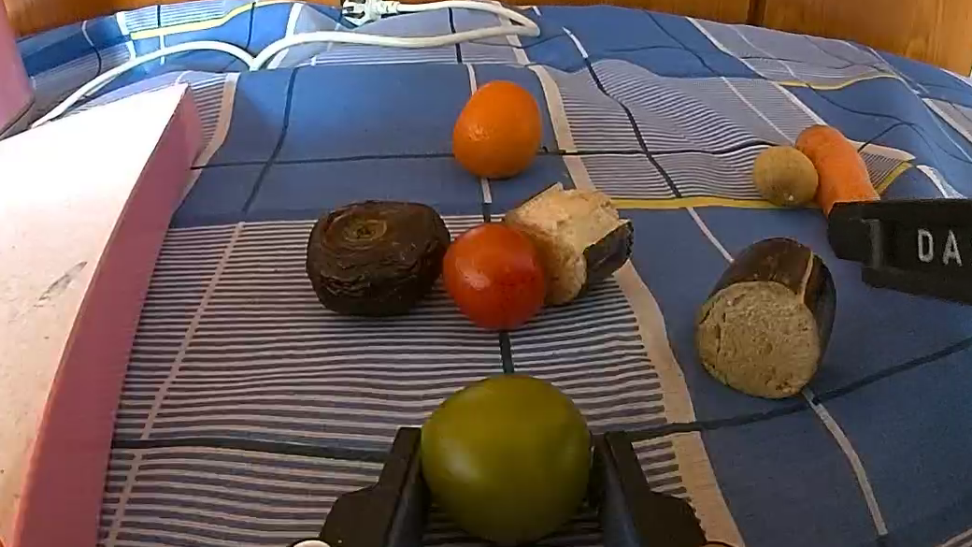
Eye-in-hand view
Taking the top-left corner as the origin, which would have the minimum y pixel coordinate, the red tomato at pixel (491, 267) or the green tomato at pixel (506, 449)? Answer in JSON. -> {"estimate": "the red tomato"}
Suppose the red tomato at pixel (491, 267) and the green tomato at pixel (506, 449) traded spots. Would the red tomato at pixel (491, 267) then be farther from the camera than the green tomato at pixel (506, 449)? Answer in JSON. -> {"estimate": "no"}
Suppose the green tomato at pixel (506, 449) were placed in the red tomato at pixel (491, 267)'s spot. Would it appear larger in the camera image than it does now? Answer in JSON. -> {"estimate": "no"}
